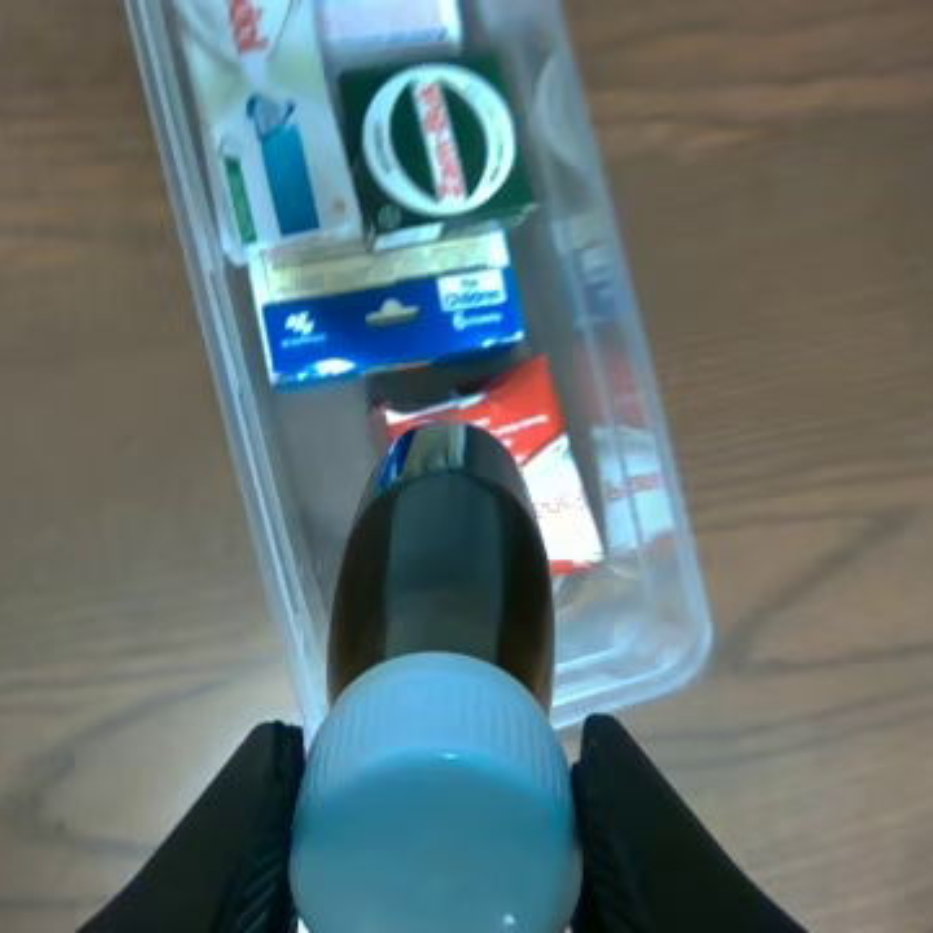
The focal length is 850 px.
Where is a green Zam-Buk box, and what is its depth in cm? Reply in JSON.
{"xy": [434, 133], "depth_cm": 30.4}
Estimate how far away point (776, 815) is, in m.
0.37
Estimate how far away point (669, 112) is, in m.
0.37
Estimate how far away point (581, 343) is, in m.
0.37
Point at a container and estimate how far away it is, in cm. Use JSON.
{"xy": [307, 439], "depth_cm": 35.5}
